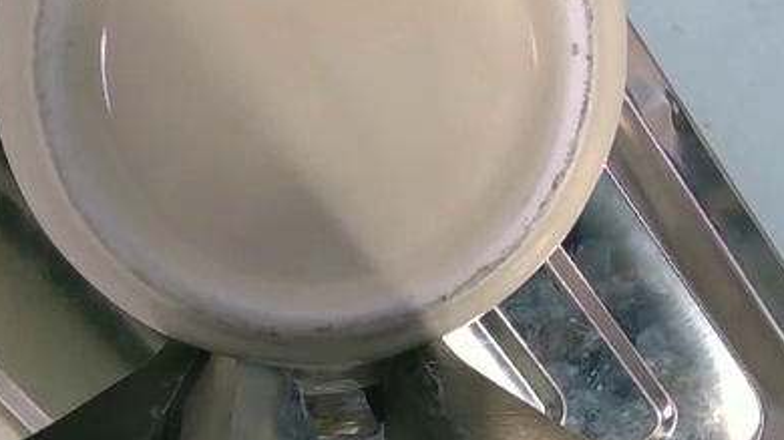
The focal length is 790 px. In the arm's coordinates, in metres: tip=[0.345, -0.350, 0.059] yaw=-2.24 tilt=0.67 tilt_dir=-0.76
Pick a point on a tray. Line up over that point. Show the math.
Tray: at (712, 276)
Spot straight below the gripper: (296, 252)
Offset right in the image ≈ 0.106 m
Offset up in the image ≈ -0.008 m
Image right, in the arm's axes = (cos(yaw), sin(yaw)) = (cos(-2.24), sin(-2.24)) = (-0.620, -0.784)
Image up, in the arm's axes = (-sin(yaw), cos(yaw)) = (0.784, -0.620)
Move = offset right * image right + offset up * image up = 0.106 * (-0.620, -0.784) + (-0.008) * (0.784, -0.620) = (-0.072, -0.078) m
Goal = tip + move = (0.345, -0.350) + (-0.072, -0.078) = (0.273, -0.428) m
Distance to move = sqrt((-0.072)^2 + (-0.078)^2) = 0.106 m
Already lined up (within 0.02 m)? 0.106 >= 0.02, so no
